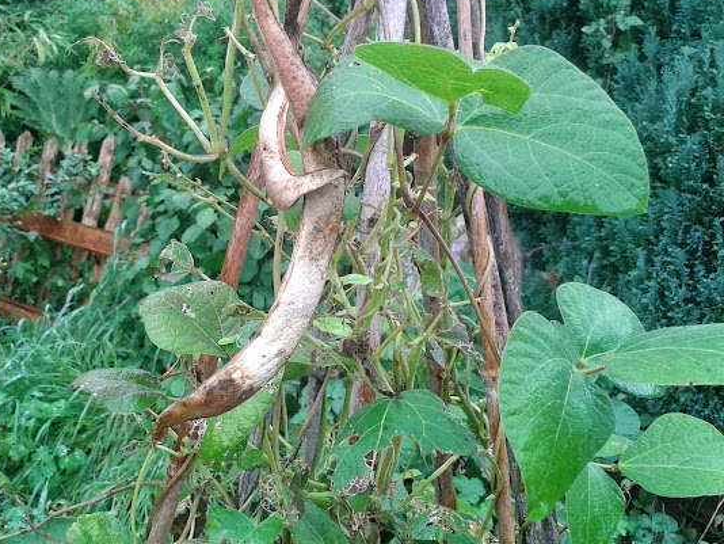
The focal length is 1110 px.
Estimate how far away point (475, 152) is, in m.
0.607
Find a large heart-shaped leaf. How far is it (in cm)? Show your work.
Position in the image: (548, 410)
Edges: (537, 315), (545, 516)
Apparent span = sqrt((545 - 537)**2 + (516 - 315)**2) = 201 px
Real span ~ 10.8 cm
Distance from the camera = focal length * real span / apparent span = 1110 * 10.8 / 201 = 59.6 cm
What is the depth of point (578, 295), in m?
0.654
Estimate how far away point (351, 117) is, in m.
0.585
